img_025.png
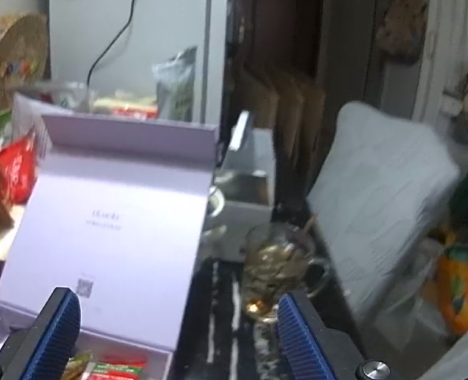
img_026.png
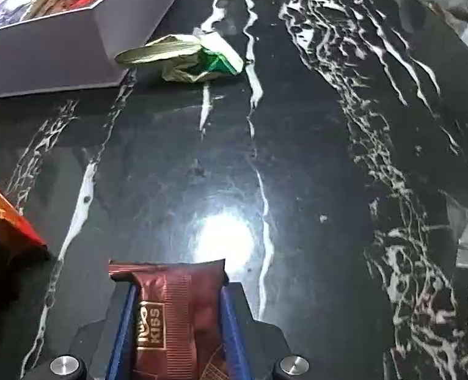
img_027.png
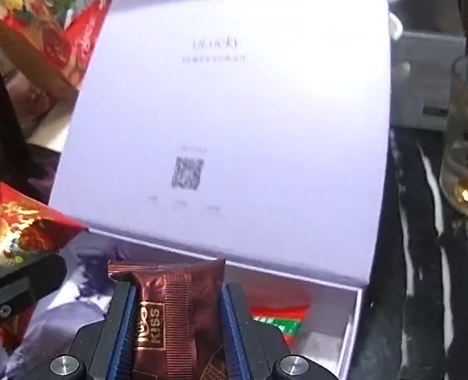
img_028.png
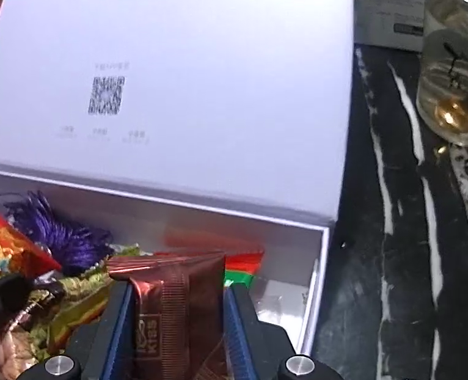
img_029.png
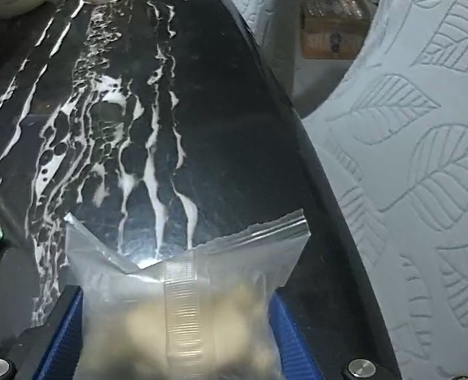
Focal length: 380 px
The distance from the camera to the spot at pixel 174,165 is 189 millimeters.
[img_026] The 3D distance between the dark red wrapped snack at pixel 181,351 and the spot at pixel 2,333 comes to 80 millimeters.
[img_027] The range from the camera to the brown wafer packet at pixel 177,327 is 107 millimeters.
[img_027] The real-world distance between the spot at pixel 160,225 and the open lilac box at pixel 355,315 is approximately 120 millimeters.
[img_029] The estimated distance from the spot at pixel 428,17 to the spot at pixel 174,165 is 333 millimeters.
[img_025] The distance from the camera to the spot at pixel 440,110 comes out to 1713 millimeters.
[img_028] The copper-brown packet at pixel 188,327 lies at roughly 109 millimeters from the camera.
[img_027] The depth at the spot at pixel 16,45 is 268 millimeters.
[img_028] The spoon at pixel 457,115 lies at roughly 220 millimeters from the camera.
